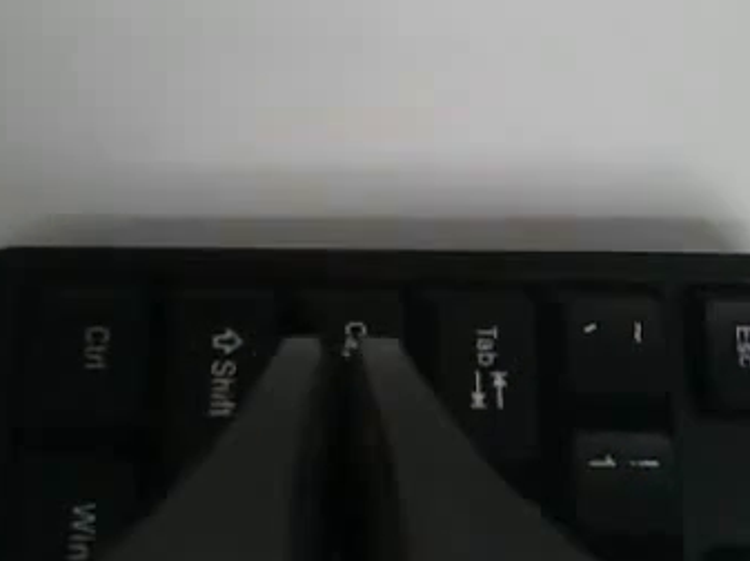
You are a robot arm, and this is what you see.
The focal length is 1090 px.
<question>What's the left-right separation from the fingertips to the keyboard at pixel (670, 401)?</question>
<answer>Right by 0.05 m.</answer>
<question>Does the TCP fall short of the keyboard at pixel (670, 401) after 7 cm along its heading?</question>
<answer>No.</answer>
